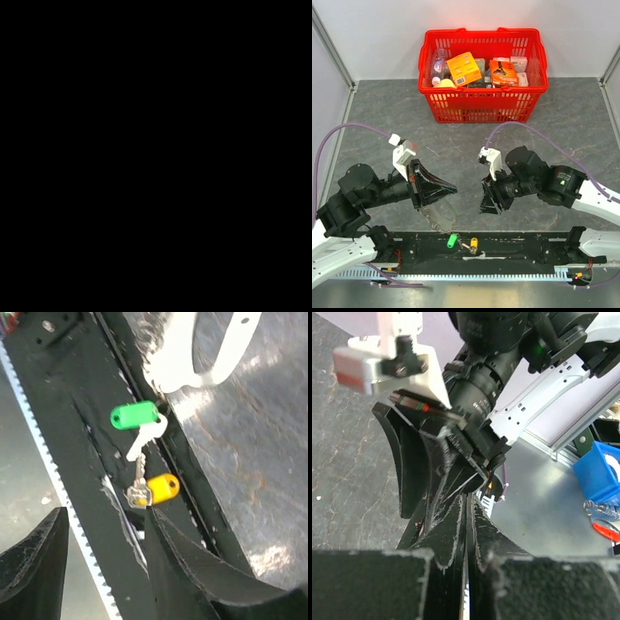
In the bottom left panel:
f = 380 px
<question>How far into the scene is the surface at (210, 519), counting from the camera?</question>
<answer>13.4 inches.</answer>
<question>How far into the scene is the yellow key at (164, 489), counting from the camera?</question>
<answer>13.8 inches.</answer>
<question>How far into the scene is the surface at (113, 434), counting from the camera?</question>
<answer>14.5 inches.</answer>
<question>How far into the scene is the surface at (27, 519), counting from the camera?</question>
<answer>16.5 inches.</answer>
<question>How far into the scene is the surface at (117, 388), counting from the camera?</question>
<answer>14.5 inches.</answer>
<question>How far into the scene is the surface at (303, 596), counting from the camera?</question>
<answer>1.4 inches.</answer>
